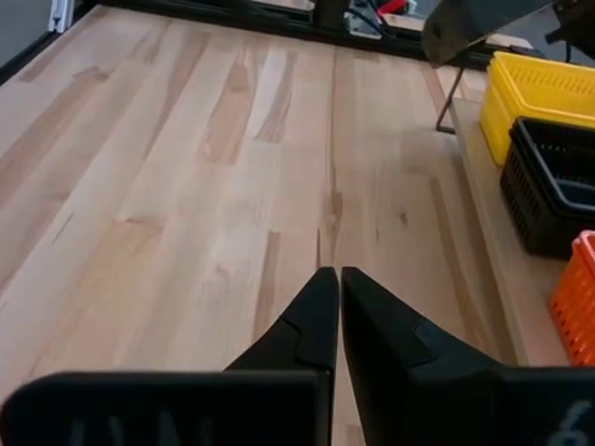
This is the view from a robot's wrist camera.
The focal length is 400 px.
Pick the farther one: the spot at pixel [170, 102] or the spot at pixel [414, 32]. spot at pixel [414, 32]
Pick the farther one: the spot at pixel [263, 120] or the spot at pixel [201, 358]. spot at pixel [263, 120]
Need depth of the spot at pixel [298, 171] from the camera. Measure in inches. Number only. 16.4
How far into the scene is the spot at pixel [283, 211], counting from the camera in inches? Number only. 14.7
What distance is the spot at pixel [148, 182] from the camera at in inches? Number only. 14.8
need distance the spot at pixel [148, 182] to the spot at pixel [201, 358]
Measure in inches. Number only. 7.1
